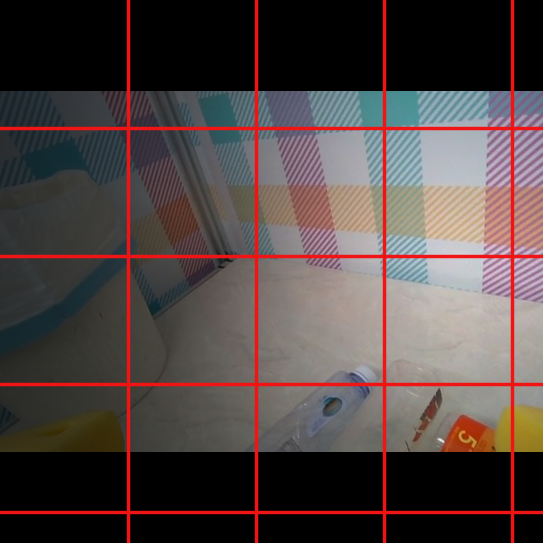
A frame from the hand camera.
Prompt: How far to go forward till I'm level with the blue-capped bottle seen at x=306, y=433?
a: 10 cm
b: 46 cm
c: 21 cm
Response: c

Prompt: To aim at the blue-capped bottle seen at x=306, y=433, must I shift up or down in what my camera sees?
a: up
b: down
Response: b

